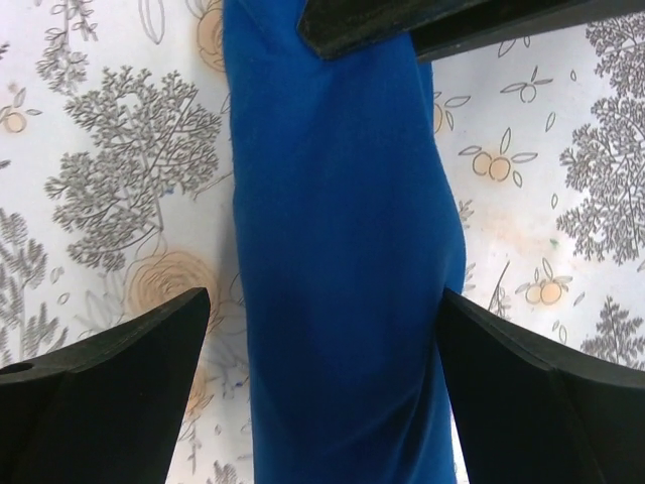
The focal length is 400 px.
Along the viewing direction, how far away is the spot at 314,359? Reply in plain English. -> It's 11.8 centimeters away.
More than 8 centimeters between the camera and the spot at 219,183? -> yes
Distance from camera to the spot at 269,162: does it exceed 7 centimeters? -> yes
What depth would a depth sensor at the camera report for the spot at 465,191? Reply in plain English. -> Roughly 16.5 centimeters.
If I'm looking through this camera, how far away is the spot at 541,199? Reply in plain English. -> Approximately 16.7 centimeters.
